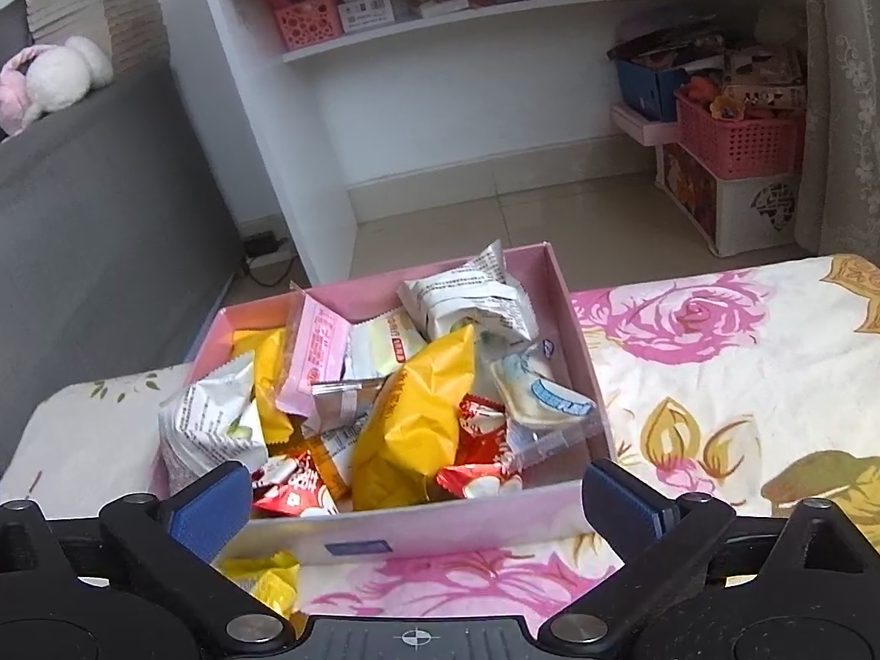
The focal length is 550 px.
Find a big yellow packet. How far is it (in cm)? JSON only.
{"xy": [407, 441], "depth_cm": 25.3}
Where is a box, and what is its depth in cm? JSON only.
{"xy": [547, 512], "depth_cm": 23.1}
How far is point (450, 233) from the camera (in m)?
1.127
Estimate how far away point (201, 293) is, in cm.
96.4
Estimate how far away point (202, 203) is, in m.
1.009
